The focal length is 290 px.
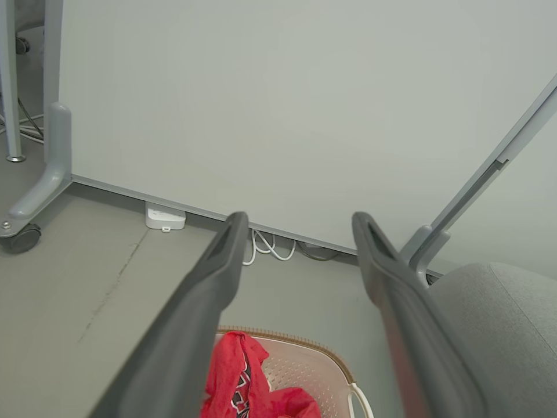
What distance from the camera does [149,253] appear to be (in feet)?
2.27

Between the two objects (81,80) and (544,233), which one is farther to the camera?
(544,233)

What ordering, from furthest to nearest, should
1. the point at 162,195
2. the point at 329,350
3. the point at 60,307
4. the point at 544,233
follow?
the point at 544,233 → the point at 162,195 → the point at 60,307 → the point at 329,350

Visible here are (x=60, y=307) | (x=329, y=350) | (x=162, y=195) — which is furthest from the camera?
(x=162, y=195)

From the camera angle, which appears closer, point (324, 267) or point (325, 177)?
point (325, 177)

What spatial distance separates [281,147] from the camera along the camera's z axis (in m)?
0.65

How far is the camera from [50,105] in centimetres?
58.9

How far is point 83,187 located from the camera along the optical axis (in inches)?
30.72

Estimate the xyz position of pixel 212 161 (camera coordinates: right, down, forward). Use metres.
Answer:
(-0.151, -0.110, 0.671)

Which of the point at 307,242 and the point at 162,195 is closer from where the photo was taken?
the point at 162,195

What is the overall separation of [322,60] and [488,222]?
0.70 m

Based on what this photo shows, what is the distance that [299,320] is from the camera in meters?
0.69

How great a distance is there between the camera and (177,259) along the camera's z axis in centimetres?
70.9

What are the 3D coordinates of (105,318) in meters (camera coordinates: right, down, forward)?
(-0.315, 0.200, 0.552)

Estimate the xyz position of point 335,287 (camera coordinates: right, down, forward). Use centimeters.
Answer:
(16.4, 22.6, 82.0)

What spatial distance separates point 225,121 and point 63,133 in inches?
13.26

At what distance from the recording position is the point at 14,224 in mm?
561

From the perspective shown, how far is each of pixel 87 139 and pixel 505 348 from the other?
896mm

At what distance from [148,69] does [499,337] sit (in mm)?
799

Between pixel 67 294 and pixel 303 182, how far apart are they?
527 mm

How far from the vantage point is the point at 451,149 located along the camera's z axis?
65.2 cm

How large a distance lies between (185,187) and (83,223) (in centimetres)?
24.1

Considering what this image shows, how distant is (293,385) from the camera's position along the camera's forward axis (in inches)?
20.21
